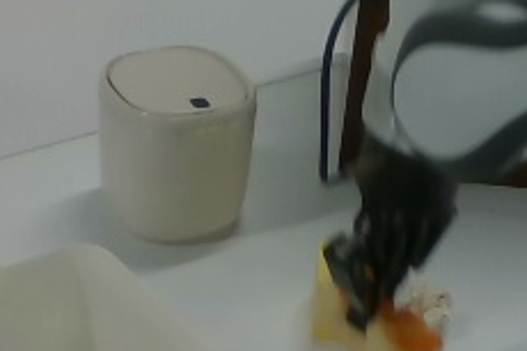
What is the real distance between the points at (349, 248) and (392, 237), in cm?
3.7
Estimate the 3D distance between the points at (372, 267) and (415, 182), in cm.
9.3
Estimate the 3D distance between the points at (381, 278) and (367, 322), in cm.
5.0
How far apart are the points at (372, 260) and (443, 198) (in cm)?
8.4
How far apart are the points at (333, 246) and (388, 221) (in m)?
0.043
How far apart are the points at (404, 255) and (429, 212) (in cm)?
7.3
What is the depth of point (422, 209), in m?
0.970
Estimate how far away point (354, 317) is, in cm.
105.1
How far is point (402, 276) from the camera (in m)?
1.049
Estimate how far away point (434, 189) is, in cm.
96.2
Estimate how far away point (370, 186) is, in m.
0.974
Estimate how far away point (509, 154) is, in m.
0.780
